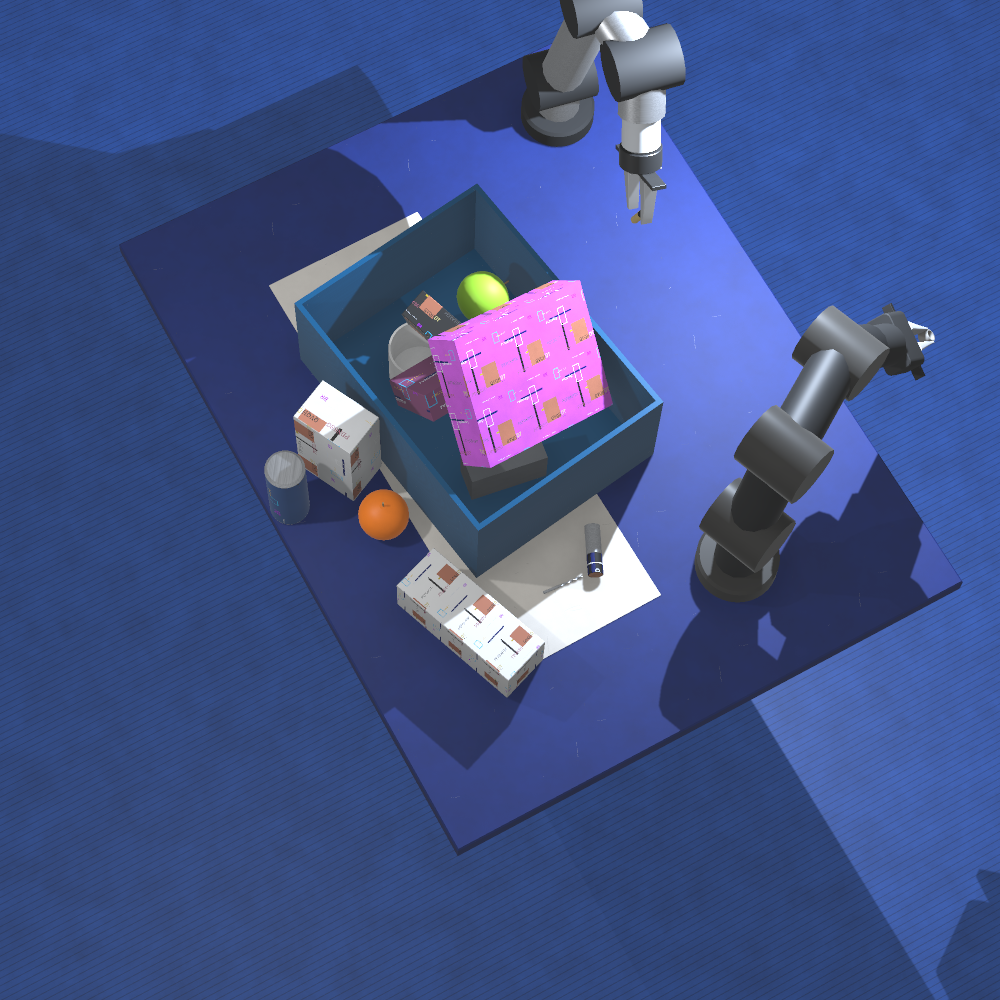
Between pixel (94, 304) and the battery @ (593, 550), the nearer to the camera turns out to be the battery @ (593, 550).
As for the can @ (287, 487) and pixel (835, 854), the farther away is pixel (835, 854).
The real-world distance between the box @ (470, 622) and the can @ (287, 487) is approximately 0.29 m.
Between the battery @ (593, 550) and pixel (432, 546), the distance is 0.21 m.
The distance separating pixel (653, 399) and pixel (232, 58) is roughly 1.74 m.
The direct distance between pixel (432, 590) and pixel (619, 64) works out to 0.71 m.
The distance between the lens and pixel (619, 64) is 3.22 m.
